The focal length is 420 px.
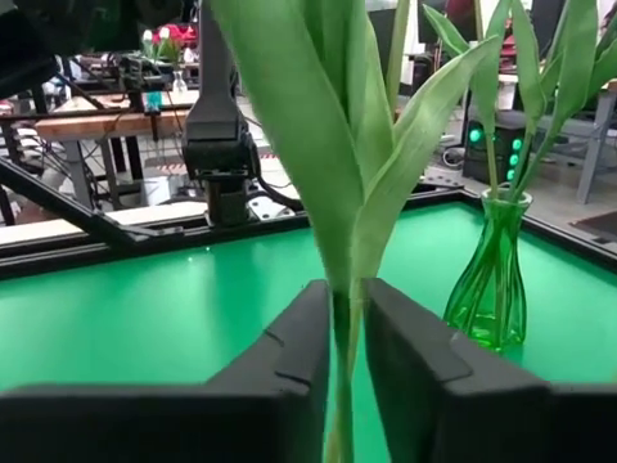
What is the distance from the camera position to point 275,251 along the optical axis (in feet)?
1.718

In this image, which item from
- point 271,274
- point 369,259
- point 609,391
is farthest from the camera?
point 271,274

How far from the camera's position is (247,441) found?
0.035 m

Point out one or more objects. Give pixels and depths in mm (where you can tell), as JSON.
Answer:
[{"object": "leaves", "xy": [329, 142], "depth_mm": 111}, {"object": "green tulip stem", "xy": [339, 315]}]

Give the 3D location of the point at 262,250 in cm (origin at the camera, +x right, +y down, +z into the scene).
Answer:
(-5.8, 2.4, 52.8)

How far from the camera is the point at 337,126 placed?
11.0 cm

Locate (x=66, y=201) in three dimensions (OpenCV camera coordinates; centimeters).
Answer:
(-27.8, -3.5, 46.9)

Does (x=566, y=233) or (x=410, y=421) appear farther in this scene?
(x=566, y=233)

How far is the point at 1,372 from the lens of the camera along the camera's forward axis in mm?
334

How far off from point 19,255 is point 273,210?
0.324 meters

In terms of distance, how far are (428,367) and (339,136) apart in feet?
0.220

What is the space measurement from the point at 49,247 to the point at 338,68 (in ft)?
1.718

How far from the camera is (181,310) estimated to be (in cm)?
41.1

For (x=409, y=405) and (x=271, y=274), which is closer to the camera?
(x=409, y=405)

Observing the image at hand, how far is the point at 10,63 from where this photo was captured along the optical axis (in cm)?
17.9

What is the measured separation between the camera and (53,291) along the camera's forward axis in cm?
44.6

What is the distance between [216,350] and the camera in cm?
35.7

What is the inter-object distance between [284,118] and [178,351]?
299 mm
